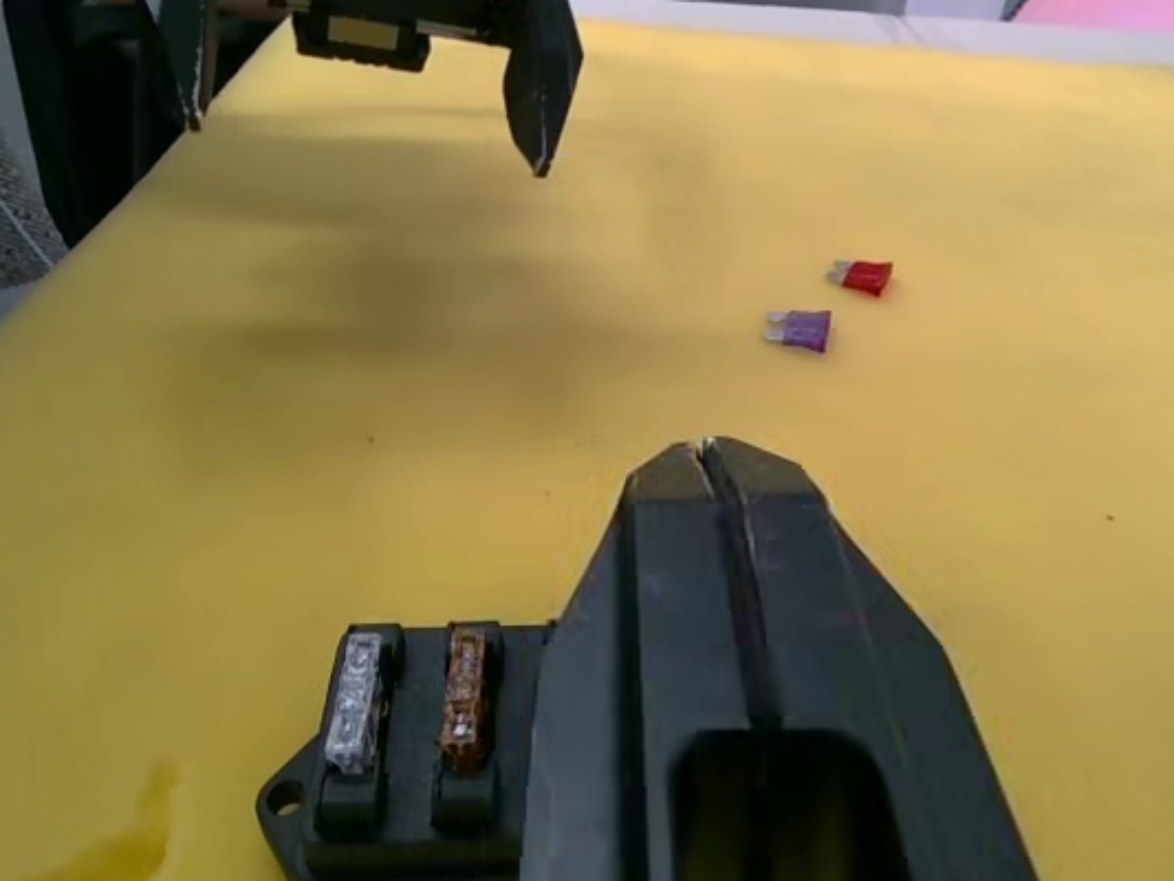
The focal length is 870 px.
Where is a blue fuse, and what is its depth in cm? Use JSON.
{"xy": [794, 327], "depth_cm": 25.3}
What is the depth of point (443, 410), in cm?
21.7
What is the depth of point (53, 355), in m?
0.23
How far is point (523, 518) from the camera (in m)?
0.19
